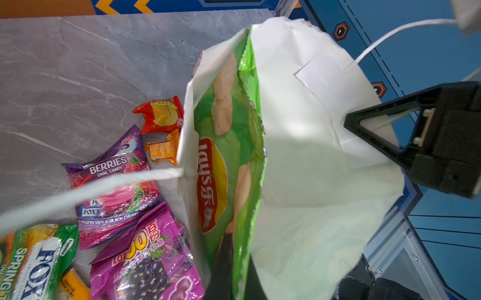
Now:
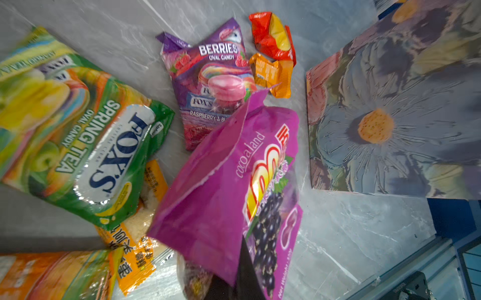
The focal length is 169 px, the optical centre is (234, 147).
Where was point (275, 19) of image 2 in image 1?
[153, 107]
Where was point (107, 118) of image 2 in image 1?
[18, 264]
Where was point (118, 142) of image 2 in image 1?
[31, 277]
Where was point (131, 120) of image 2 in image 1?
[38, 256]
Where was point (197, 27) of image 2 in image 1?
[91, 140]
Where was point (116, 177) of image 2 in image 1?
out of view
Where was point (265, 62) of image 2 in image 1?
[158, 143]
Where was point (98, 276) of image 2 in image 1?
out of view
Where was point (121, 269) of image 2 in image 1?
out of view
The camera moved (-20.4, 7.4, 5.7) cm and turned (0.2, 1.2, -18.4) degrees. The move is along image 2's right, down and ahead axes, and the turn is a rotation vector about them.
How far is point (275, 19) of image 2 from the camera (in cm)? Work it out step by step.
In image 1: (153, 107)
Lens distortion: small, but non-square pixels can throw off triangulation
Estimated depth ≈ 28.0 cm
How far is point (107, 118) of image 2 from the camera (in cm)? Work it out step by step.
In image 1: (18, 264)
Lens distortion: small, but non-square pixels can throw off triangulation
Estimated depth ≈ 16.0 cm
